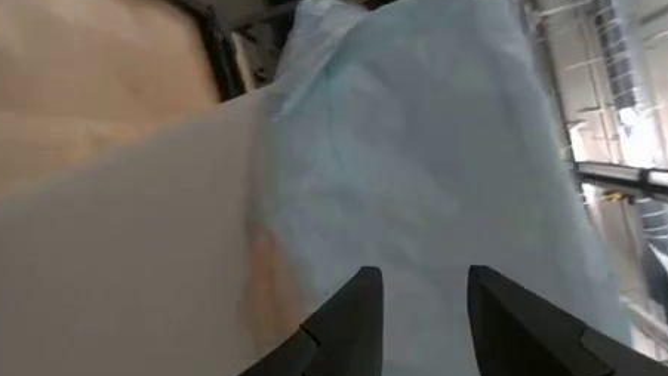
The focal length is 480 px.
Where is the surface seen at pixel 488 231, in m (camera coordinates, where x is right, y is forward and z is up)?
(0.051, 0.153, -0.014)

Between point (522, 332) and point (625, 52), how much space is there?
4521mm

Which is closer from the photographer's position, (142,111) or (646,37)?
(142,111)

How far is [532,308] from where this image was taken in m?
0.08

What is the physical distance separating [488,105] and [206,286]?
10.9 centimetres

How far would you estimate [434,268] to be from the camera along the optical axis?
154 millimetres

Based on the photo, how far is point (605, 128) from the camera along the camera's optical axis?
4.34 meters

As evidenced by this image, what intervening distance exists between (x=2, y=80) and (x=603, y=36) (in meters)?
4.59

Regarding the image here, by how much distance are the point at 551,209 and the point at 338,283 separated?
0.07m

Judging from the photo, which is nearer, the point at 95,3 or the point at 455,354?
the point at 455,354

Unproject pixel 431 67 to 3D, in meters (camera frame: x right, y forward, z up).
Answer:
(0.035, 0.169, 0.043)

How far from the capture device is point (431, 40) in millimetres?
172

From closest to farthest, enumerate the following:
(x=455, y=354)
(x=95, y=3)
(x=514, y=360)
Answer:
(x=514, y=360) < (x=455, y=354) < (x=95, y=3)

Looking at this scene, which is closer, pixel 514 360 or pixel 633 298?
pixel 514 360

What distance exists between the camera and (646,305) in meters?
4.37

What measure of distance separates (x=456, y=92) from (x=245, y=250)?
88 millimetres

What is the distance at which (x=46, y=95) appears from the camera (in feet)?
1.18

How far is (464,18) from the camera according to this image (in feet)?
0.56

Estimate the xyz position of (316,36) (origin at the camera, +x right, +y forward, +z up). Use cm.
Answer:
(-0.6, 18.8, 5.8)

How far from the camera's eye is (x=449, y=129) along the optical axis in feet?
0.53

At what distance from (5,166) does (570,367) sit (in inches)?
13.26

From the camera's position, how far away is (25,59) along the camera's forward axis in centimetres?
35.2

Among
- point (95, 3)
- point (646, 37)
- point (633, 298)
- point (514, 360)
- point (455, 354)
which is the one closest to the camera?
point (514, 360)
